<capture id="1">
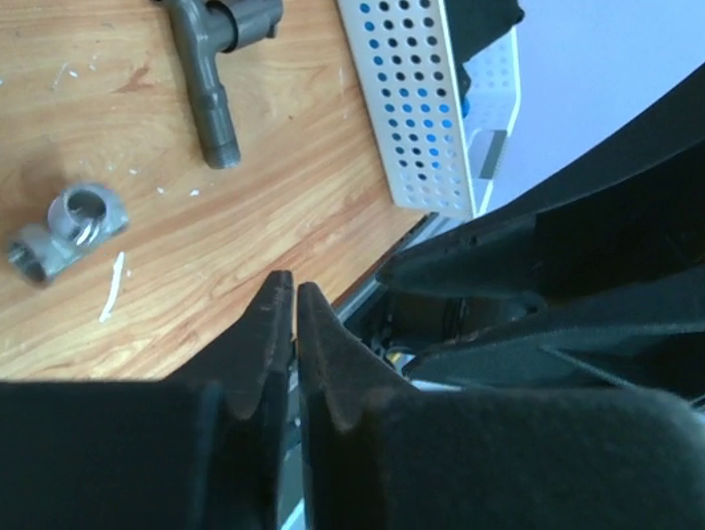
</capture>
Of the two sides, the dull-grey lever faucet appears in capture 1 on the left.
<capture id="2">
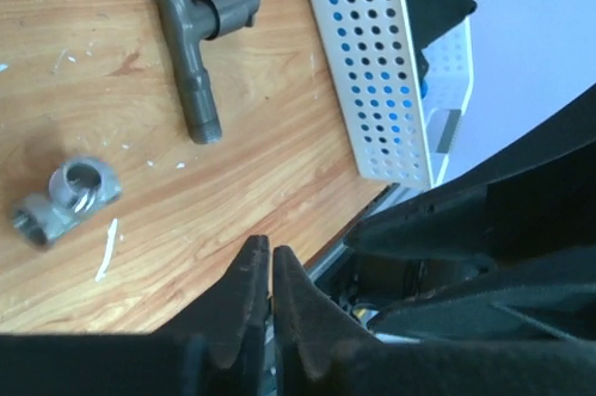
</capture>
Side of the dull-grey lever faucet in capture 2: left.
